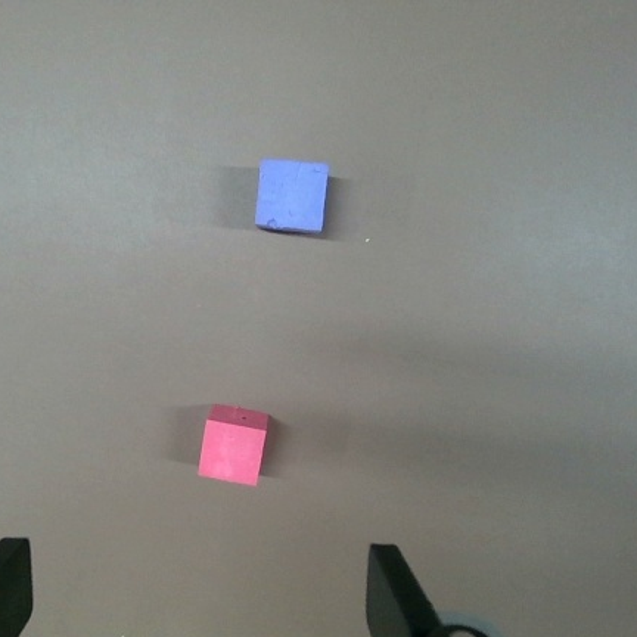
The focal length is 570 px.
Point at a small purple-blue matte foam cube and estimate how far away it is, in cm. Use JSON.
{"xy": [292, 188], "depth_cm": 51.6}
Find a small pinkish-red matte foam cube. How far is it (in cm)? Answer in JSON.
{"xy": [236, 431], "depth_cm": 56.0}
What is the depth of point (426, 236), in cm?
56.8
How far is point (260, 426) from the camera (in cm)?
57.1
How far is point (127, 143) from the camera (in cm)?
57.5
